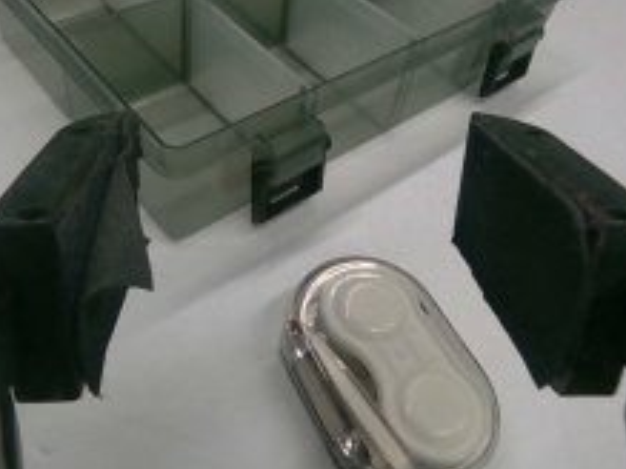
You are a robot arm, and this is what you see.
range the surface at 515,110 to the case near 393,384 (centimetres) ... 15.1
the case near 393,384 range from camera (centimetres) ... 15.4
distance camera to the box near 264,4 (centimetres) ... 23.2
the surface at 561,27/the surface at 535,187 closer to camera ... surface at 535,187
lens-to-surface at 438,275 distance (centimetres) ... 20.0
